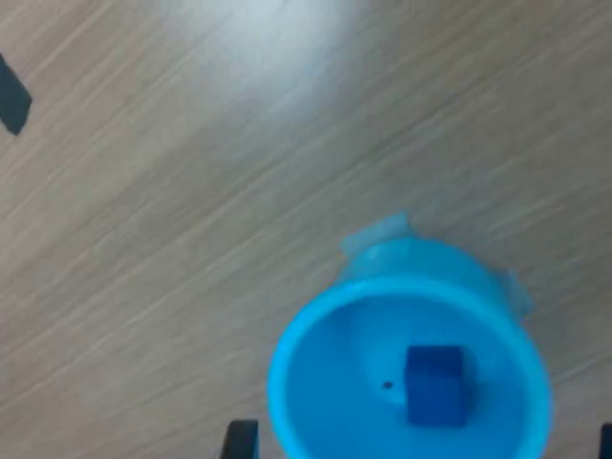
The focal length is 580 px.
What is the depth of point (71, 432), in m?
0.354
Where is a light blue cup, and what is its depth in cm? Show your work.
Position in the image: (408, 291)
Edges: (282, 337), (527, 337)
Size in pixels = 527 − 282 = 245 px
Real size ≈ 8.6 cm
Distance = focal length × real size ÷ size in pixels = 580 × 8.6 ÷ 245 = 20.4 cm
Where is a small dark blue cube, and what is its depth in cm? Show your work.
Position in the image: (436, 384)
Edges: (437, 346), (437, 426)
Size in pixels = 426 − 346 = 80 px
Real size ≈ 3.6 cm
Distance = focal length × real size ÷ size in pixels = 580 × 3.6 ÷ 80 = 26.1 cm
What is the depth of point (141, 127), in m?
0.285
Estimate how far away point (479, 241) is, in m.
0.262
